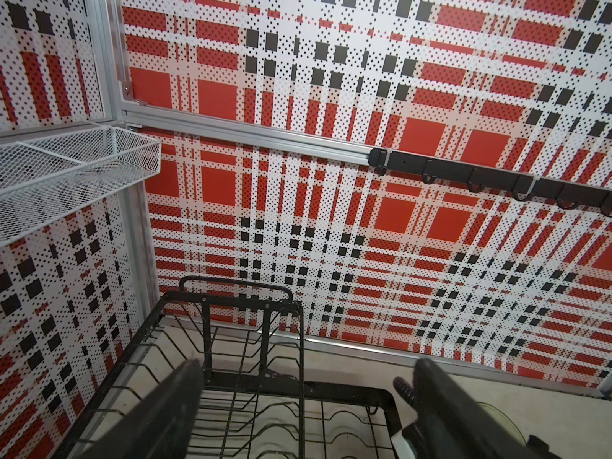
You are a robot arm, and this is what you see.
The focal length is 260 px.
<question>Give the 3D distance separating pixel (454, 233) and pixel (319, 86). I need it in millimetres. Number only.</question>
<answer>391</answer>
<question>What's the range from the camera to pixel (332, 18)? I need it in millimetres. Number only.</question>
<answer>388</answer>
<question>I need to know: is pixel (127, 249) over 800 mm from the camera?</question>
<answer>no</answer>
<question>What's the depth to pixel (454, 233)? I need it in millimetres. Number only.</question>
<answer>549</answer>
